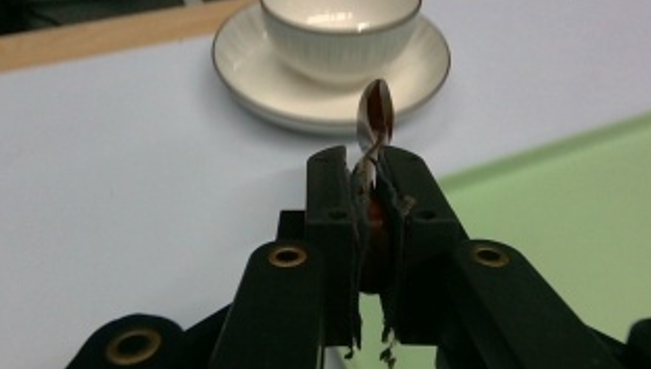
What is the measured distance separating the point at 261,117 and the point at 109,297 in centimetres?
16.0

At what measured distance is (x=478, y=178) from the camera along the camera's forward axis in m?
0.295

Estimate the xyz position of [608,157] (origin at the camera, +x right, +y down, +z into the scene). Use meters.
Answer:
(0.198, -0.019, 0.318)

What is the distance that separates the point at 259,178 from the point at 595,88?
29.0 centimetres

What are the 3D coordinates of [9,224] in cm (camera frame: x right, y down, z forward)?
(-18.8, 2.4, 26.6)

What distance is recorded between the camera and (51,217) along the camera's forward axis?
10.64 inches

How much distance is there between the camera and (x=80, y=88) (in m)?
0.349

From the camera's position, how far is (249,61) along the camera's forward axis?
36.1cm

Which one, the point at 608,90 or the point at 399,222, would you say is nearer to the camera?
the point at 399,222

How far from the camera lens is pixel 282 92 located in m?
0.344

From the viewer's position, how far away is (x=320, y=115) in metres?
0.329

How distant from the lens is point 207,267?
254 millimetres

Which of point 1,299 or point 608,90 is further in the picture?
point 608,90

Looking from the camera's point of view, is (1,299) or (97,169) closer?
(1,299)

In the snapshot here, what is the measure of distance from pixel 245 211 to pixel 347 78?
120 mm

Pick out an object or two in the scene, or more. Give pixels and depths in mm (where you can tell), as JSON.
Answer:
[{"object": "saucer", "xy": [240, 57], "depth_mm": 358}, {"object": "spoon", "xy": [374, 119]}, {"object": "cup", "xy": [341, 9], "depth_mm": 361}]

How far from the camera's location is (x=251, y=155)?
31.1 centimetres

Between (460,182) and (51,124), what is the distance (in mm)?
290
